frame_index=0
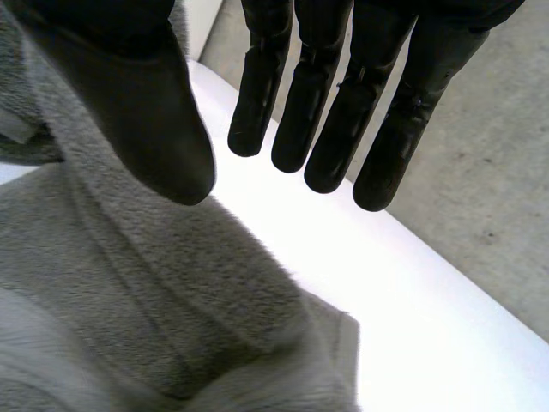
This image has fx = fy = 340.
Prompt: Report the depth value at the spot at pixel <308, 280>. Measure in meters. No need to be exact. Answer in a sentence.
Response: The spot at pixel <308, 280> sits 0.37 metres from the camera.

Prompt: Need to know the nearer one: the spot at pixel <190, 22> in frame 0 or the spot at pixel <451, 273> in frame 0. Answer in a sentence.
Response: Between the spot at pixel <190, 22> in frame 0 and the spot at pixel <451, 273> in frame 0, the lens is nearest to the spot at pixel <451, 273> in frame 0.

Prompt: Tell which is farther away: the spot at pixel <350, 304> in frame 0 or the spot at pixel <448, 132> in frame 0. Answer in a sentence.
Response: Checking the spot at pixel <350, 304> in frame 0 against the spot at pixel <448, 132> in frame 0, the farther from the camera turns out to be the spot at pixel <448, 132> in frame 0.

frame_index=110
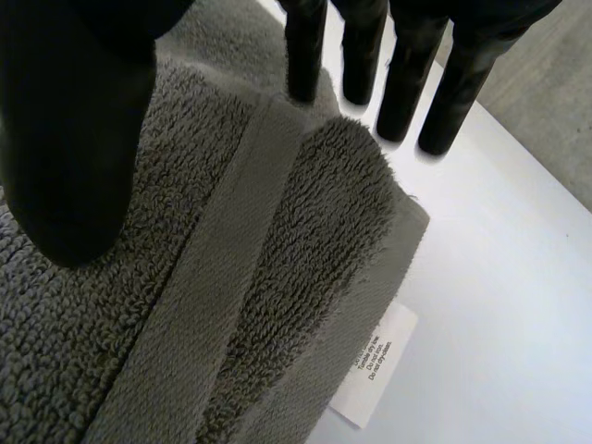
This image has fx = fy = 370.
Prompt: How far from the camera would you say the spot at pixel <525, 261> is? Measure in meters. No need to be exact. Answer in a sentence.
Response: Along the camera's viewing axis, the spot at pixel <525, 261> is 0.32 metres out.

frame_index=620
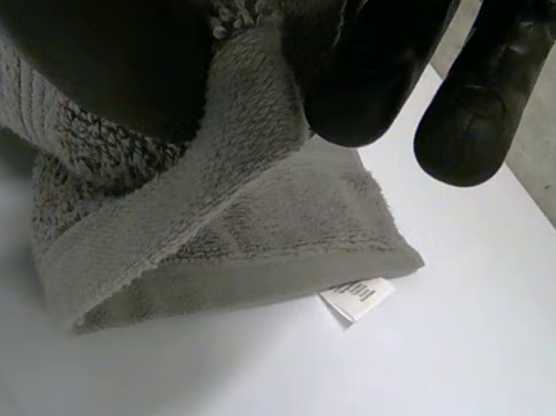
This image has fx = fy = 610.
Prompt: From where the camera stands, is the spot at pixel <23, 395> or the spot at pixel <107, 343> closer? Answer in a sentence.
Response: Looking at the spot at pixel <23, 395> and the spot at pixel <107, 343>, what sits nearer the lens is the spot at pixel <23, 395>.

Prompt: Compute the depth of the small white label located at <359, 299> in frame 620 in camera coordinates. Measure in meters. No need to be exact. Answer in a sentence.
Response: The depth of the small white label located at <359, 299> in frame 620 is 0.31 metres.

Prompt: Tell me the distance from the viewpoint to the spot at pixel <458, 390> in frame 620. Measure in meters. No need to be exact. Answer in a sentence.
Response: The z-distance from the camera to the spot at pixel <458, 390> in frame 620 is 0.32 metres.

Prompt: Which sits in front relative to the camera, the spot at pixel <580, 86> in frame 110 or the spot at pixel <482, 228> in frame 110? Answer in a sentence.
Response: Checking the spot at pixel <580, 86> in frame 110 against the spot at pixel <482, 228> in frame 110, the one with less depth is the spot at pixel <482, 228> in frame 110.

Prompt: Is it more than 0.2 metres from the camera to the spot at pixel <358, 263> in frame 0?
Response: Yes

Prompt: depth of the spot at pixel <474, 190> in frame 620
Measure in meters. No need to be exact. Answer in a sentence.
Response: The distance between the camera and the spot at pixel <474, 190> in frame 620 comes out to 0.51 metres.

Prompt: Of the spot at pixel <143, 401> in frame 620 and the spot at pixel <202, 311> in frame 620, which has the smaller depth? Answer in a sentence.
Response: Between the spot at pixel <143, 401> in frame 620 and the spot at pixel <202, 311> in frame 620, the lens is nearest to the spot at pixel <143, 401> in frame 620.

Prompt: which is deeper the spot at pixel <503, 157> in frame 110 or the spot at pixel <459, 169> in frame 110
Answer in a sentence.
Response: Between the spot at pixel <503, 157> in frame 110 and the spot at pixel <459, 169> in frame 110, the greater distance from the camera belongs to the spot at pixel <503, 157> in frame 110.

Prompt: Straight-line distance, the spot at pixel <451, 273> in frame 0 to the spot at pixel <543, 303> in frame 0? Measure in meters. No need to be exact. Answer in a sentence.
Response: The estimated distance from the spot at pixel <543, 303> in frame 0 to the spot at pixel <451, 273> in frame 0 is 0.13 metres.

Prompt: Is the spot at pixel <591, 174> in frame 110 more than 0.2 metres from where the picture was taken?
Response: Yes

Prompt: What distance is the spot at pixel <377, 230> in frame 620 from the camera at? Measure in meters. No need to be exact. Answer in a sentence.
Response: The range from the camera to the spot at pixel <377, 230> in frame 620 is 0.35 metres.

